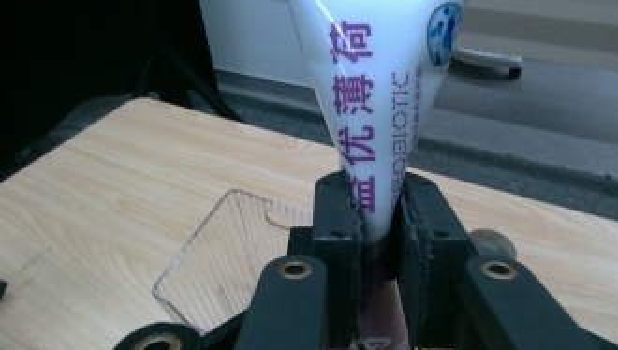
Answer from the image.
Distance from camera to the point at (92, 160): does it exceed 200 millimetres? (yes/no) yes
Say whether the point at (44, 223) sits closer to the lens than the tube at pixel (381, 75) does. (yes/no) no
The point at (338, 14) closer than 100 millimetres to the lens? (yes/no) yes
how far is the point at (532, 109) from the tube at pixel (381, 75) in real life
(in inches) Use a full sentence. The segment joining the tube at pixel (381, 75) and the point at (532, 109) has a length of 68.0 inches.
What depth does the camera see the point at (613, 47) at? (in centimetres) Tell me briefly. The depth of the point at (613, 47) is 108.6 centimetres.
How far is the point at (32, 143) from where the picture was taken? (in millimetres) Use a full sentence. The distance from the camera to the point at (32, 143) is 1459 millimetres.
